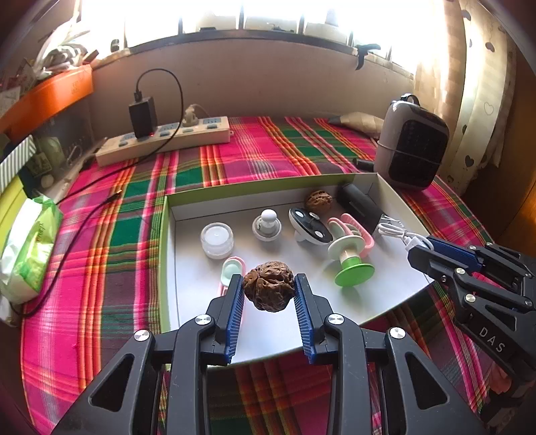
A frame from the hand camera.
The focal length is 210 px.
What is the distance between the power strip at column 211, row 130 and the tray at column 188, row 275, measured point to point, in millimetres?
243 mm
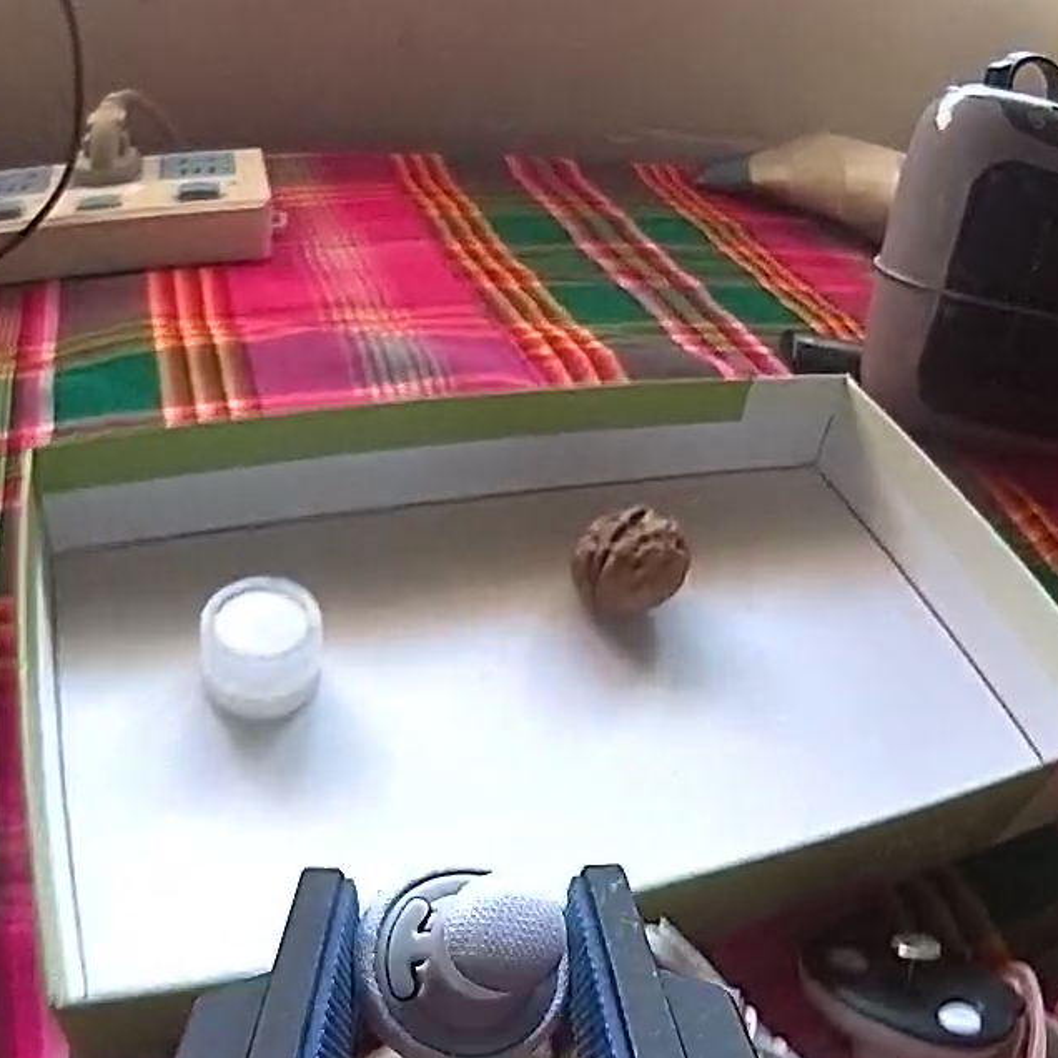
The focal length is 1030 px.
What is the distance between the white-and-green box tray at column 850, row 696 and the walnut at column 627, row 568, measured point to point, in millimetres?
67 mm
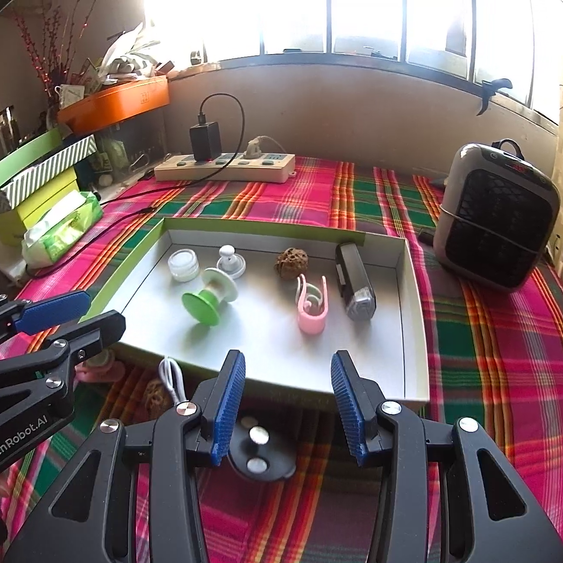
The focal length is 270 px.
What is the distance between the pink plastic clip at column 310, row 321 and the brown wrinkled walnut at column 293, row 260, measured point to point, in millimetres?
55 mm
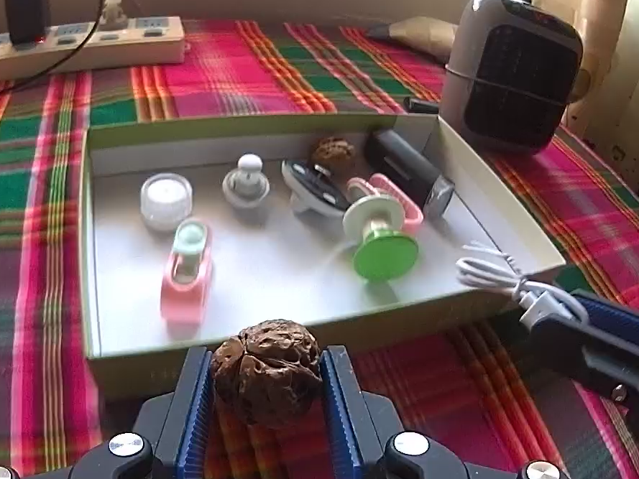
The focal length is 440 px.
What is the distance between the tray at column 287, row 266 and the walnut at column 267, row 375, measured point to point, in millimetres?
127 mm
